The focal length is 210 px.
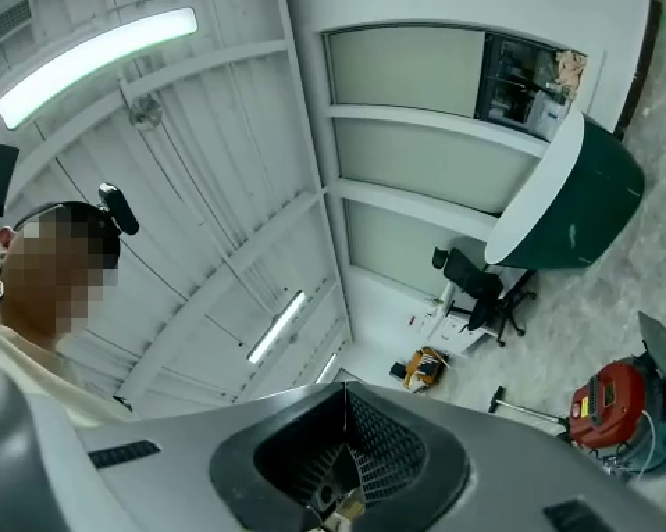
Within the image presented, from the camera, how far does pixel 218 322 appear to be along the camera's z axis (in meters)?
2.215

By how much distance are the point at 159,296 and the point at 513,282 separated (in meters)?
3.663

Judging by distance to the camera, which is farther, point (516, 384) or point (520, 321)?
point (520, 321)

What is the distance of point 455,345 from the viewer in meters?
2.740

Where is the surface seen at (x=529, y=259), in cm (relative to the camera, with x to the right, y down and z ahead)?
(132.6, -7.2, 110.7)

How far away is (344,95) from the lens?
1.896 meters

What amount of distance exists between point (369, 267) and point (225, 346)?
265.7cm

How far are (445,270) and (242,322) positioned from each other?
2683 mm

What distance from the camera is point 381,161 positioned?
7.265 feet

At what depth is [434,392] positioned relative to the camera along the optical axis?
3.620 meters

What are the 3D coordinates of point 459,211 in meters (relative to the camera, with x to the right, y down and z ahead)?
(1.321, -0.590, 1.981)

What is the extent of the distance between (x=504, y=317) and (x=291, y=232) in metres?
2.762

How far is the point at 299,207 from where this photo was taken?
8.266 feet

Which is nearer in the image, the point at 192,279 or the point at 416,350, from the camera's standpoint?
the point at 192,279

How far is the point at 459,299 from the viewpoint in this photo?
2482 mm

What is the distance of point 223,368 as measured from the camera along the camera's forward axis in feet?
8.052

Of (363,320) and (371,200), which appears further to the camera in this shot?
(363,320)
